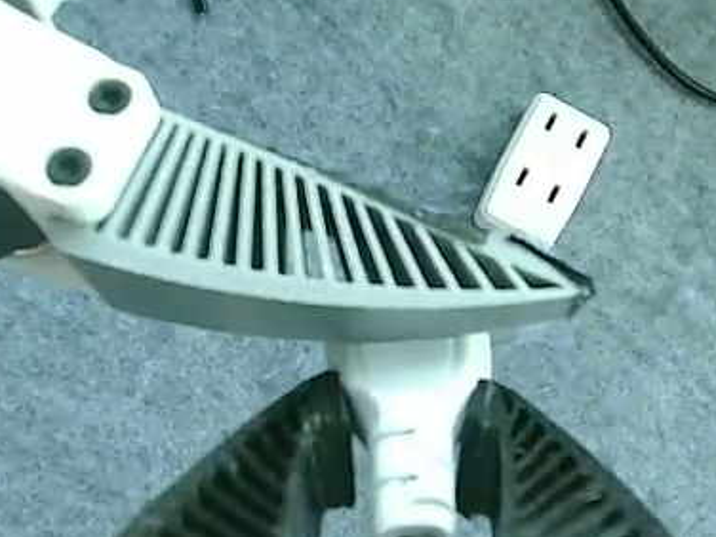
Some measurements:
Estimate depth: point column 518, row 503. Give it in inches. It's 3.9 in away.
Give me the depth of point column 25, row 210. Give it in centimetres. I'd estimate 12.1 cm.
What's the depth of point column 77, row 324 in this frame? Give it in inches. 11.1 in.
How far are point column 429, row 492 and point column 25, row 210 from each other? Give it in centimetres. Best guess: 6.6 cm.
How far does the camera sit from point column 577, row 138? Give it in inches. Looks like 11.1 in.
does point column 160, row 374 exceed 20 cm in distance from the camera yes
